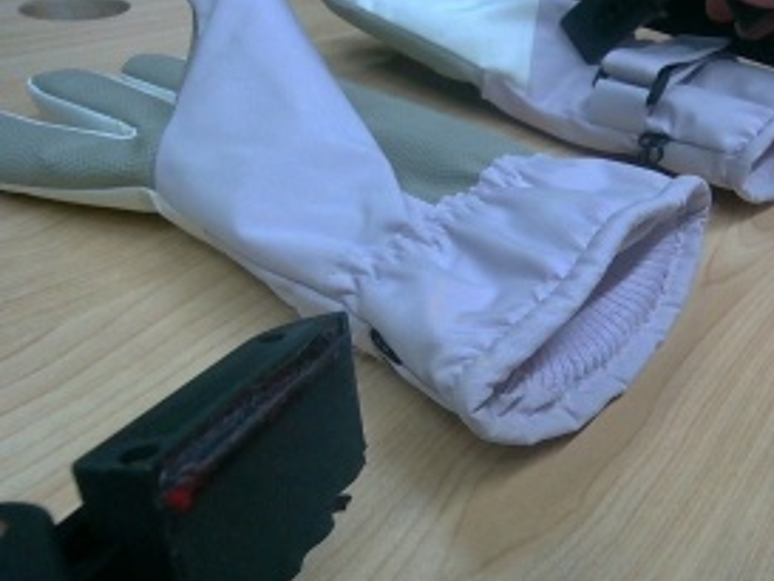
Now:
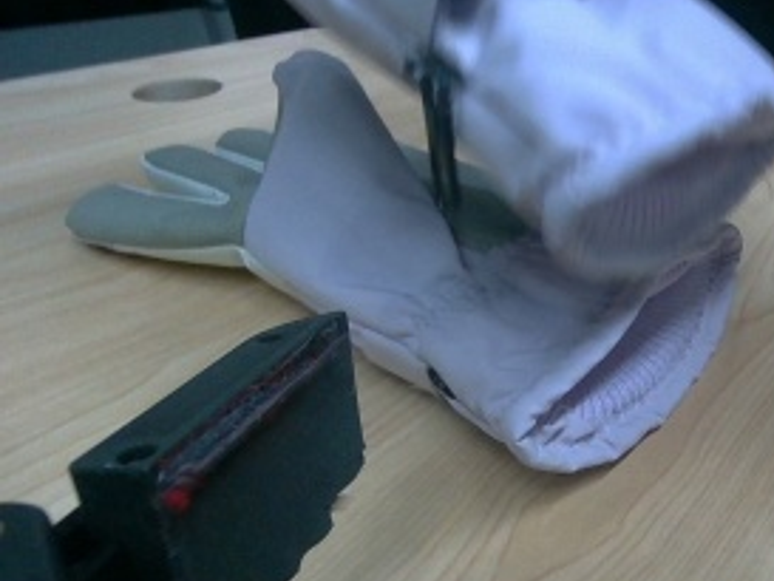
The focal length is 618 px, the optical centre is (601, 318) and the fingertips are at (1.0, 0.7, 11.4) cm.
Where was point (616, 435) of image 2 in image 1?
[578, 403]
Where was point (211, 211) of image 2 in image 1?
[114, 146]
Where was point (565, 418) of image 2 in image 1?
[523, 386]
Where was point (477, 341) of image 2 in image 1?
[425, 301]
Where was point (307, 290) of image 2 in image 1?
[231, 240]
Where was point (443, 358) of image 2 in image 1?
[387, 319]
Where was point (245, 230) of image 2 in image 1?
[155, 171]
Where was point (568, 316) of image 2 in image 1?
[526, 273]
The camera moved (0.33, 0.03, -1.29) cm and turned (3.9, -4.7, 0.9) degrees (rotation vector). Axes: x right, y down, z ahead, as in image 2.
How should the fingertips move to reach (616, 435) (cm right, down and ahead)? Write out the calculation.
In image 1: (578, 403)
Lens distortion: small
Without the rotation = (578, 403) rotated by (-3.9, 4.7, -0.9) degrees = (630, 446)
Shift in x = 630 − 616 = 14 px
Pixels from centre = 630 − 601 = 29 px
Depth = (focal length × move right − pixels from centre × move ahead) / shift = (618 × 0.33 − 29 × (-1.29)) / 14 = (203.94 − (-37.41)) / 14 = 241.35 / 14 = 17.2 cm
Right of the camera = (x − centre x) × depth / focal length = (616 − 601) × 17.2 / 618 = 0.4 cm
Down from the camera = (y − centre y) × depth / focal length = (435 − 318) × 17.2 / 618 = 3.3 cm
From the fingertips = (right, down, depth) − fingertips = (0.4, 3.3, 17.2) − (1.0, 0.7, 11.4) = (-0.6, 2.6, 5.8) cm
Between the fingers? no
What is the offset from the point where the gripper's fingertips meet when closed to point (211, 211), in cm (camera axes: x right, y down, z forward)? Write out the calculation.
In image 1: (114, 146)
Lens distortion: small
Without the rotation = (114, 146) rotated by (-3.9, 4.7, -0.9) degrees = (196, 206)
Shift in x = 196 − 211 = -15 px
Pixels from centre = 196 − 601 = -405 px
Depth = (focal length × move right − pixels from centre × move ahead) / shift = (618 × 0.33 − (-405) × (-1.29)) / (-15) = (203.94 − 522.45) / (-15) = -318.51 / (-15) = 21.2 cm
Right of the camera = (x − centre x) × depth / focal length = (211 − 601) × 21.2 / 618 = -13.4 cm
Down from the camera = (y − centre y) × depth / focal length = (211 − 318) × 21.2 / 618 = -3.7 cm
From the fingertips = (right, down, depth) − fingertips = (-13.4, -3.7, 21.2) − (1.0, 0.7, 11.4) = (-14.4, -4.4, 9.8) cm
Between the fingers? no
